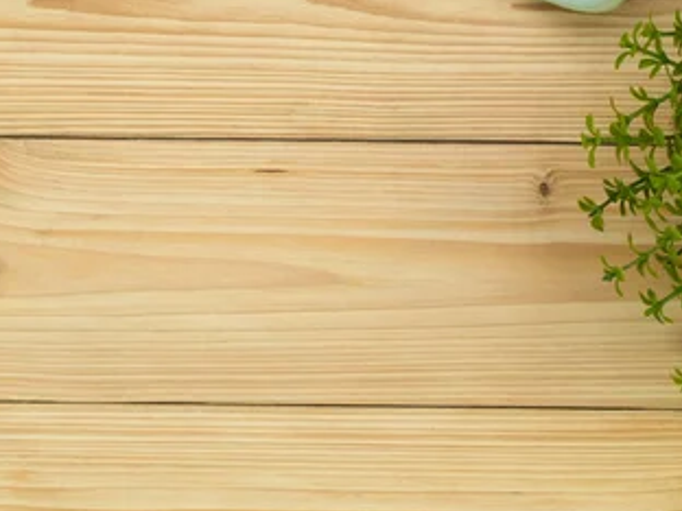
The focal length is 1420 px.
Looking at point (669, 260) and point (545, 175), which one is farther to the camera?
point (545, 175)

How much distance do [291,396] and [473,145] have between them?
16 cm

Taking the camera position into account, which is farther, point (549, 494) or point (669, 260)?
point (549, 494)

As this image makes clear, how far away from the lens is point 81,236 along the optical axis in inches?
28.9

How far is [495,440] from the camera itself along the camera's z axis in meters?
0.74

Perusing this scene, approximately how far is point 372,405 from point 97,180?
0.18 metres

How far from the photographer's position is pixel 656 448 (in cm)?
74

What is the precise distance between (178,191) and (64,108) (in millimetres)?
73

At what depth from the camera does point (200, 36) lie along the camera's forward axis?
2.41ft

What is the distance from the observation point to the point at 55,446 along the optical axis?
73cm

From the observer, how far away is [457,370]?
2.42 ft

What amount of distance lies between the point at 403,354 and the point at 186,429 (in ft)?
0.39

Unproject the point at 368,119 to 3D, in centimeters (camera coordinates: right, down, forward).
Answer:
(1, -7, 74)

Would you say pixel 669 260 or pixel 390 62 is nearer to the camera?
pixel 669 260

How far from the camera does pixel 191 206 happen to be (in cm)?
73

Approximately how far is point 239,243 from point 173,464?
12 cm

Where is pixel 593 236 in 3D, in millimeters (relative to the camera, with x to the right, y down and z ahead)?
(130, -10, 737)

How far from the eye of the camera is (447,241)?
0.74 metres

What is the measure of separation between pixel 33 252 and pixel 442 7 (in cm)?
25

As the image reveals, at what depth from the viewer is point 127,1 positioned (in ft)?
2.41

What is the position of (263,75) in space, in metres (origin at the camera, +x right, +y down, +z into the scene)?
(-0.04, -0.09, 0.74)
